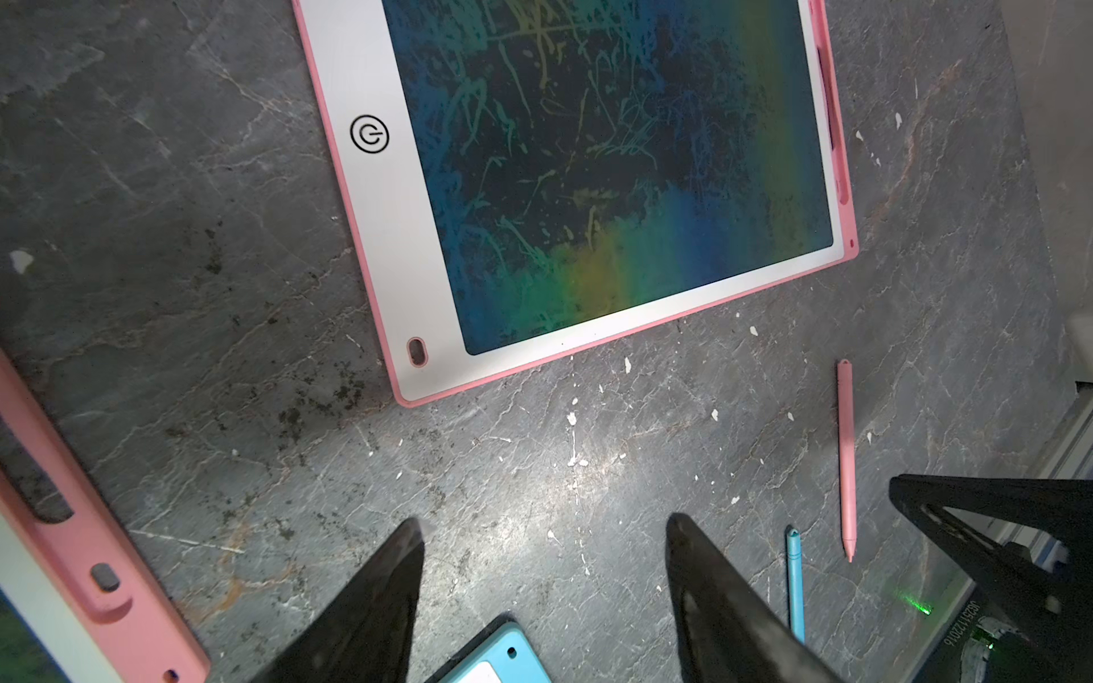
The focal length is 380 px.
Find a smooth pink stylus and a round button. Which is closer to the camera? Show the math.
Smooth pink stylus: at (848, 489), depth ≈ 24.0 cm
Round button: at (370, 134), depth ≈ 13.7 cm
Depths: 13.7 < 24.0
Answer: round button
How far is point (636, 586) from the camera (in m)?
0.185
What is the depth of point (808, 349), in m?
0.228
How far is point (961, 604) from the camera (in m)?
0.289
